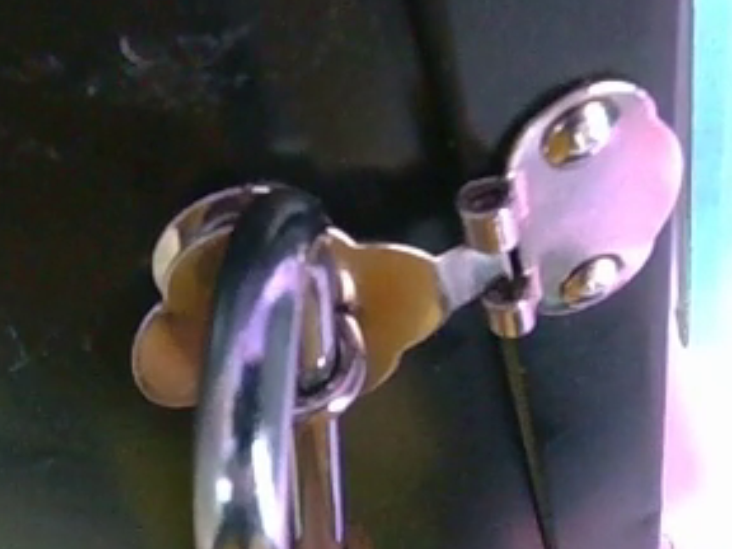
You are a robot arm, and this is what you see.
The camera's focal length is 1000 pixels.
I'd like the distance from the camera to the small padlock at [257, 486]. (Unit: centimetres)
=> 6.1
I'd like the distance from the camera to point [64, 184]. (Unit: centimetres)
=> 6.8
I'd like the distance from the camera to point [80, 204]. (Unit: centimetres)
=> 6.9
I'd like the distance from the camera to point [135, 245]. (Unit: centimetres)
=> 7.3
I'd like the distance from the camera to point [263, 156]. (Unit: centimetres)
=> 6.8
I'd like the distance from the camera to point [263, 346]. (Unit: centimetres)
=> 6.4
